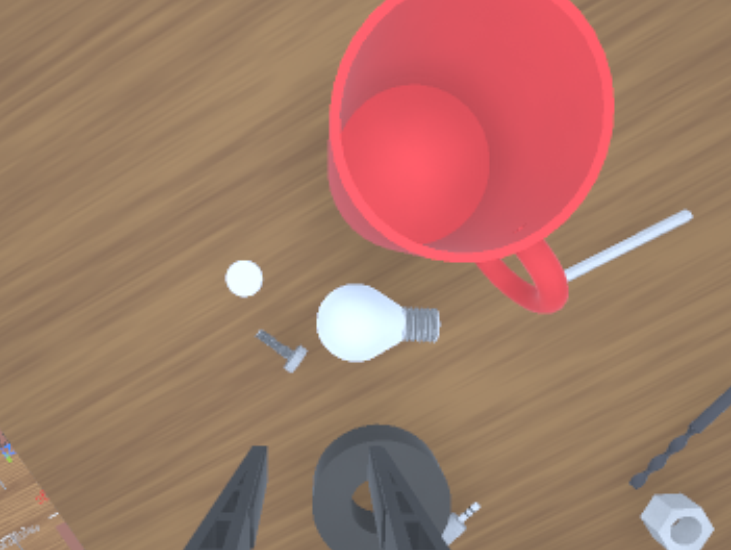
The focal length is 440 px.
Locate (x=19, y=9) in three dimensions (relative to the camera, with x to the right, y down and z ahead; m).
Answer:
(-0.165, -0.127, 0.203)

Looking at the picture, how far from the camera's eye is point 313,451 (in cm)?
23.6

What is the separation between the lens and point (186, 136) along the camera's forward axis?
21.6cm

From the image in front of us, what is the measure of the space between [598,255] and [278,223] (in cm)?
16.3

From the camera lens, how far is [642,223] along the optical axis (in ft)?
0.792

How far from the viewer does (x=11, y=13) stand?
20.3 cm

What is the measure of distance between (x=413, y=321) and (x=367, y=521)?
0.115m

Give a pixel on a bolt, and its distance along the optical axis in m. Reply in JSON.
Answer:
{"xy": [284, 351], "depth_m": 0.220}

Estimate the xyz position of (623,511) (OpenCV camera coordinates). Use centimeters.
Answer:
(14.3, 13.3, 25.6)

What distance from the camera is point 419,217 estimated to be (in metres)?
0.226

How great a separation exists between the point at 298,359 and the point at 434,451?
9.3cm

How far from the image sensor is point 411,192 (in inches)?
8.85

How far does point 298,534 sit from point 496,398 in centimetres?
13.4

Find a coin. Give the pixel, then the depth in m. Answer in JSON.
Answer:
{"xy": [244, 278], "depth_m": 0.223}

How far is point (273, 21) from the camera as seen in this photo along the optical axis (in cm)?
21.5

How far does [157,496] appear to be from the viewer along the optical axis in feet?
0.756

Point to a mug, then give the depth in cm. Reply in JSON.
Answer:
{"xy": [471, 123], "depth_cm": 22.5}

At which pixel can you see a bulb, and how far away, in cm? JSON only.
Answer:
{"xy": [369, 323], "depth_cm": 19.6}

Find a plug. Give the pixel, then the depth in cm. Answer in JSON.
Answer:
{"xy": [459, 523], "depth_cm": 23.7}
